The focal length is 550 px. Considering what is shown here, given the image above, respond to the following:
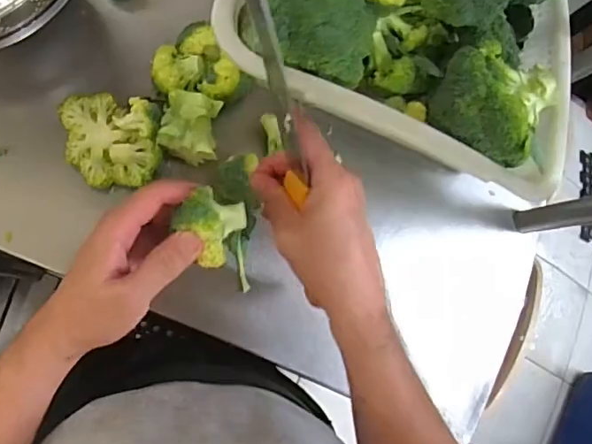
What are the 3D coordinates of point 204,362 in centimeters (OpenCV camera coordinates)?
(-8.2, 12.9, 48.5)

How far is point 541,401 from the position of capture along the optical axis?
152.4 centimetres

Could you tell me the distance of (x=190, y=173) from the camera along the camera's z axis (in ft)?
1.675

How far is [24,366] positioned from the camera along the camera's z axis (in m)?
0.311

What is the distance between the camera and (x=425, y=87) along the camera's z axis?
1.640 ft

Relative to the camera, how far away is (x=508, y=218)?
60.3cm

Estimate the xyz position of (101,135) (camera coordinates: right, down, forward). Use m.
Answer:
(-0.163, -0.078, 0.445)

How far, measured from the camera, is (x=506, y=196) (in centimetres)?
61.1

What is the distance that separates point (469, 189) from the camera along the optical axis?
593mm

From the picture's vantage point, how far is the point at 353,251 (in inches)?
14.26

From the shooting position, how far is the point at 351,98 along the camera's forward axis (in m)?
0.434
